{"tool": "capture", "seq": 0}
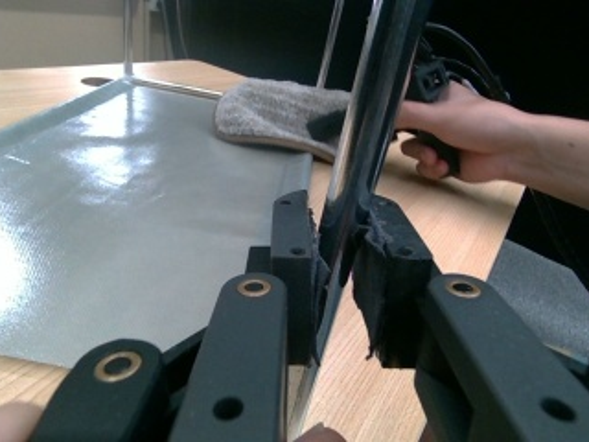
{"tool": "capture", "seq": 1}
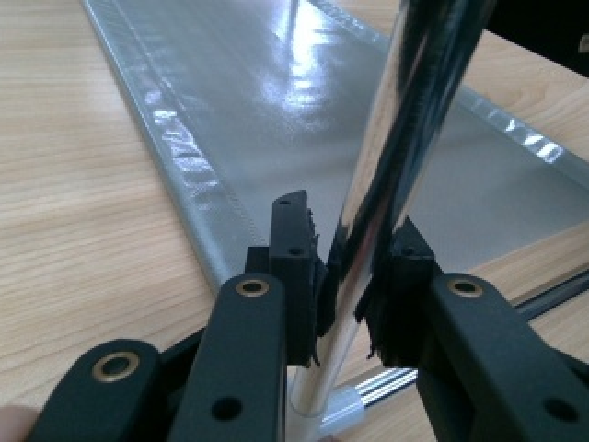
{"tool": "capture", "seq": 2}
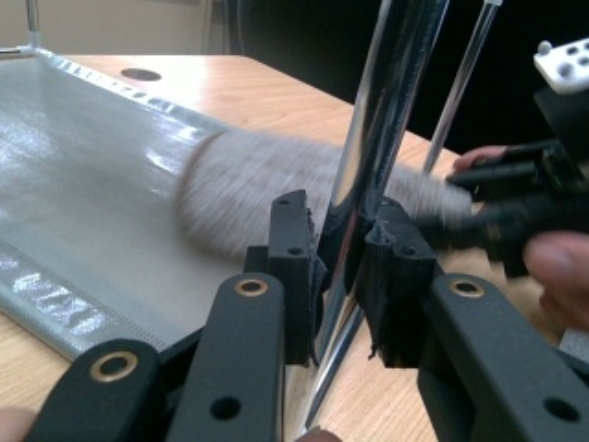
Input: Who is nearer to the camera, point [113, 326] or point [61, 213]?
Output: Point [113, 326].
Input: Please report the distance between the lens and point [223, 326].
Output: 0.064 meters.
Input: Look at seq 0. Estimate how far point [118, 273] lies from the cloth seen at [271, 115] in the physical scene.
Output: 0.262 meters.
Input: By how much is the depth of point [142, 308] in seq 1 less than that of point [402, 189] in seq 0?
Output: 0.252 meters.
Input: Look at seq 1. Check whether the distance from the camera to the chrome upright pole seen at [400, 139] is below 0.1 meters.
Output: Yes.
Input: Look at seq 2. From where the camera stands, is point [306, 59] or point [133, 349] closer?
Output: Point [133, 349].
